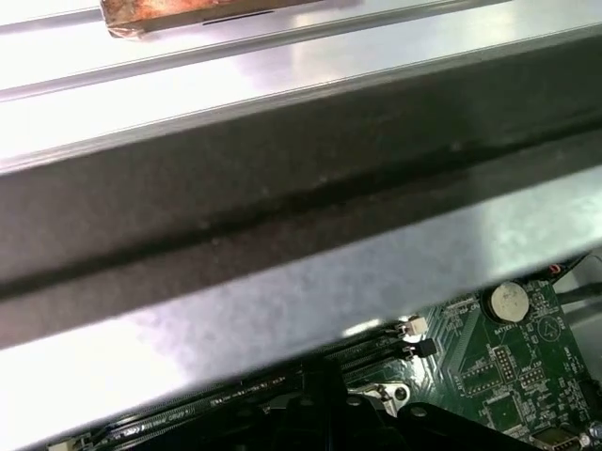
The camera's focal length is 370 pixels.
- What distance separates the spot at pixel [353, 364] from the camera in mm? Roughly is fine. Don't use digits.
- One hundred seventy-one millimetres
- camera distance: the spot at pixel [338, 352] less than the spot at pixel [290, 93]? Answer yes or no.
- Yes
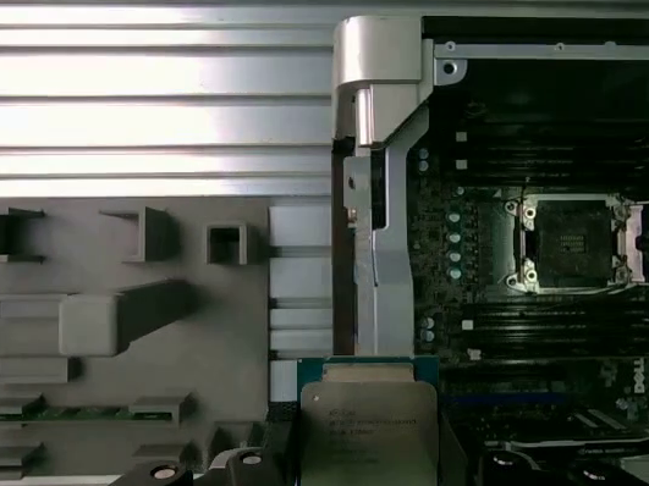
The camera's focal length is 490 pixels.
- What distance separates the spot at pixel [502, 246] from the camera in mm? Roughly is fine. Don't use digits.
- Three hundred fifty-seven millimetres
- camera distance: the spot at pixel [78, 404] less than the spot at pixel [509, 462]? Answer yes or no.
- No
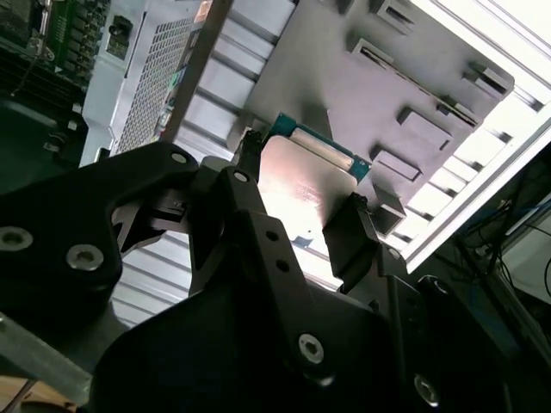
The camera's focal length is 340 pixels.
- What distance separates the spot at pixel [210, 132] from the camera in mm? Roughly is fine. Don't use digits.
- Three hundred seventy-six millimetres
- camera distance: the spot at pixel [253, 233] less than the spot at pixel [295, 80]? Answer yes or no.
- Yes
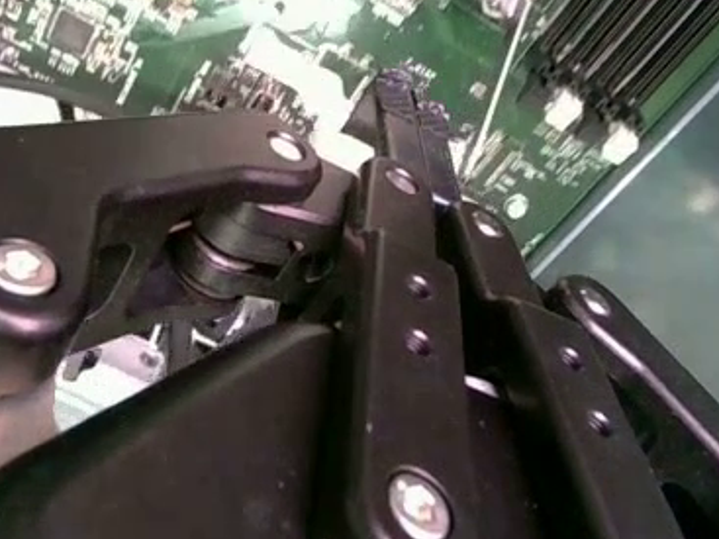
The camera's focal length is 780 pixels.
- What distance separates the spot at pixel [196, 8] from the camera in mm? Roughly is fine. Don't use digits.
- Two hundred sixteen millimetres
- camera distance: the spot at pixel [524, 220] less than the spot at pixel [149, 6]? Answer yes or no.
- No
